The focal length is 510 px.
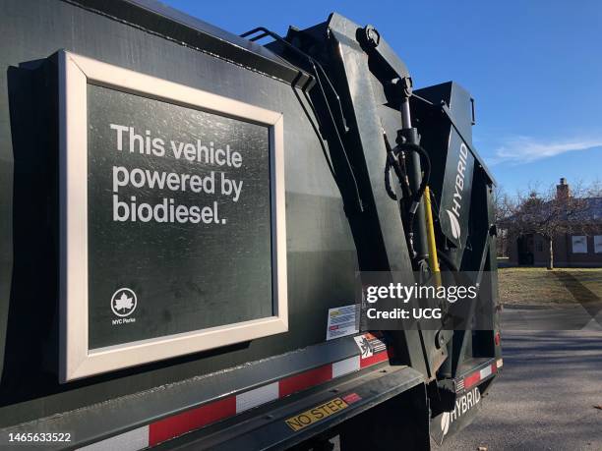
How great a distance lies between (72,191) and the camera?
4.46ft

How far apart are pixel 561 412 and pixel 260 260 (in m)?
4.50

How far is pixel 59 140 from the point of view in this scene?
1374 millimetres

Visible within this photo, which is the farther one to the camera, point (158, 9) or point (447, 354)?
point (447, 354)

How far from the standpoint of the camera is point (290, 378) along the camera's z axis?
2098mm

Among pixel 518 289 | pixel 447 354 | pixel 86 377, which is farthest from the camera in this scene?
pixel 518 289

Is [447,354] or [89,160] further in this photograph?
[447,354]

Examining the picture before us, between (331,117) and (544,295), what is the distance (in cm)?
1507

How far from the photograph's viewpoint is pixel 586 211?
107 ft

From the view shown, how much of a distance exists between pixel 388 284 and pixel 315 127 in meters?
0.90

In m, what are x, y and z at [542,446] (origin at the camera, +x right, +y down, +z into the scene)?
(1.99, 1.83, 4.22)

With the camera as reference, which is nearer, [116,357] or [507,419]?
[116,357]

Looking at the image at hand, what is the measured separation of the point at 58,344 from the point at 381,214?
5.61ft

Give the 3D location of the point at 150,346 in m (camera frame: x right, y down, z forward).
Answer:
(-0.45, 0.36, 1.52)

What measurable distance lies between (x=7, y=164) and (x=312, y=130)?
1404 millimetres

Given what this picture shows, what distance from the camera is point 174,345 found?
5.21ft

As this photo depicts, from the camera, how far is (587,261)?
35.3 m

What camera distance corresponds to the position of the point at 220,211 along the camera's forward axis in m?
1.82

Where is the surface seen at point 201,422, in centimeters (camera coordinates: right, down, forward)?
(-33, 65, 170)

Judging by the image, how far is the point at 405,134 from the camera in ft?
10.1

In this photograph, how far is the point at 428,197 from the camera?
3.24m

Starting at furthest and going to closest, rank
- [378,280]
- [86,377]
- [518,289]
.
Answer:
[518,289]
[378,280]
[86,377]

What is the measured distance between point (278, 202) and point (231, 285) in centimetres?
41
